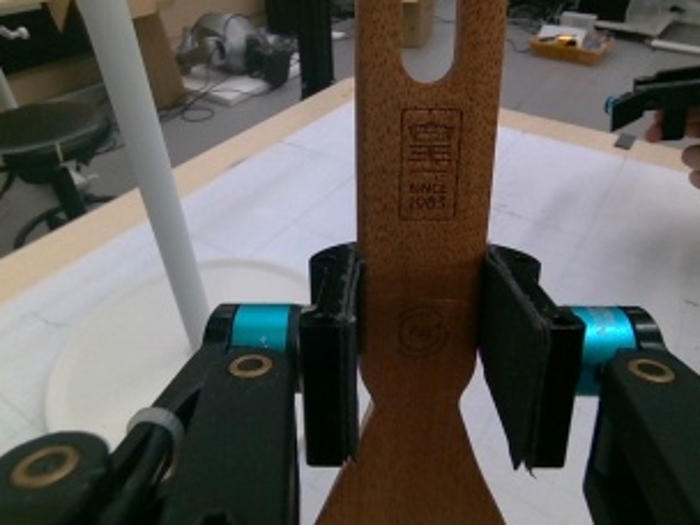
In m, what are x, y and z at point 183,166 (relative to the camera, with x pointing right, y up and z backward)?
(-0.209, 0.120, -0.636)

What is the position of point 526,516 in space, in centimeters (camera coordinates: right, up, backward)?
(9.9, -14.3, -27.5)

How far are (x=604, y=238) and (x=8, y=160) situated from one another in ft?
3.868

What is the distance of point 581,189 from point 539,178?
0.047m

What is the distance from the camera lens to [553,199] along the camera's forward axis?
20.84 inches

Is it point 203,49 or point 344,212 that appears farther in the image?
point 203,49

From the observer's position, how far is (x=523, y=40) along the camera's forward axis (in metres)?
3.176

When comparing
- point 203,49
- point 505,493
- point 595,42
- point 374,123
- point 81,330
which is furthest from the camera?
point 595,42

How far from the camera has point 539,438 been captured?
7.4cm

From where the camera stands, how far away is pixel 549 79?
261.7cm

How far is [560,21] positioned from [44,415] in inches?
137.94

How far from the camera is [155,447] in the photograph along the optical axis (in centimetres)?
6.2

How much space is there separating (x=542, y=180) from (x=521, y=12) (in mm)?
3636

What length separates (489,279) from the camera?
3.65 inches

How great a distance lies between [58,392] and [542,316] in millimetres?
354

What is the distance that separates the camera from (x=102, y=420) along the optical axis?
0.320 m

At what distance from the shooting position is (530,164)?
587mm

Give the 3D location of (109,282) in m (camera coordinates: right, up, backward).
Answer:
(-0.207, -0.017, -0.440)

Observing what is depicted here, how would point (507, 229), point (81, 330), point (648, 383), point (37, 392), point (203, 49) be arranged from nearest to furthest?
point (648, 383)
point (37, 392)
point (81, 330)
point (507, 229)
point (203, 49)

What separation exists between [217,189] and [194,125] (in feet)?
6.120

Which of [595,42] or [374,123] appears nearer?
[374,123]

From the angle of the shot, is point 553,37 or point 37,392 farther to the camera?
point 553,37

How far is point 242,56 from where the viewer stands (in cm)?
256.3
